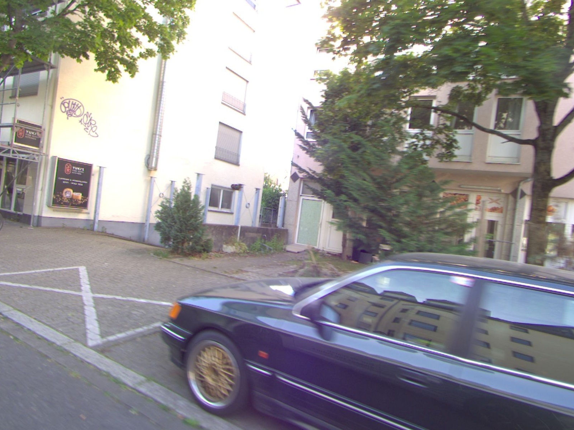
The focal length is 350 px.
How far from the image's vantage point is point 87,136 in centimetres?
1271

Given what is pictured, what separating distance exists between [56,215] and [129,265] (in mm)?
6300

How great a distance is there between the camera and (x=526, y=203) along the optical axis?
1210 centimetres

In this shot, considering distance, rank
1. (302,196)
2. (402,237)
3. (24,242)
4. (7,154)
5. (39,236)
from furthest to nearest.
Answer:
(302,196)
(7,154)
(39,236)
(24,242)
(402,237)

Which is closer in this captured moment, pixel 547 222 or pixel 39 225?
pixel 547 222

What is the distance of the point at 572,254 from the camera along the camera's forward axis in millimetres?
4774

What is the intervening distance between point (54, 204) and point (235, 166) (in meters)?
9.38

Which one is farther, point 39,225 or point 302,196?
point 302,196

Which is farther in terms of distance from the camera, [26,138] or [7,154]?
[7,154]

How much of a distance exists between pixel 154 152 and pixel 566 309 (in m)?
14.8

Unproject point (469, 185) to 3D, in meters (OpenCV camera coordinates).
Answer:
(6.68, -1.02, 12.86)

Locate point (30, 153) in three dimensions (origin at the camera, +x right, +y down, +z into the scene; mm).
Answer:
(-7755, -1790, 10880)

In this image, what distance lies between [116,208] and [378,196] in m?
11.5

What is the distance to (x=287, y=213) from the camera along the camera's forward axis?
16.0 metres

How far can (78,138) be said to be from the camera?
12.4 meters

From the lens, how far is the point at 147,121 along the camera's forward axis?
14680mm

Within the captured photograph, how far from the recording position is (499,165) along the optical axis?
11.6 m

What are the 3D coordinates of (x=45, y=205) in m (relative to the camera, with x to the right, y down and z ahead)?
(-7.94, -0.28, 11.73)

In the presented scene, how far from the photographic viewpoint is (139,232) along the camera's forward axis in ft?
48.8

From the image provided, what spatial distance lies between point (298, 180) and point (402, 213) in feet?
33.9

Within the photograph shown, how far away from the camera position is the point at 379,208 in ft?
19.4

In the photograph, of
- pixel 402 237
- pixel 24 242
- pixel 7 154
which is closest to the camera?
pixel 402 237

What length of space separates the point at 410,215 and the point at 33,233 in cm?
1043
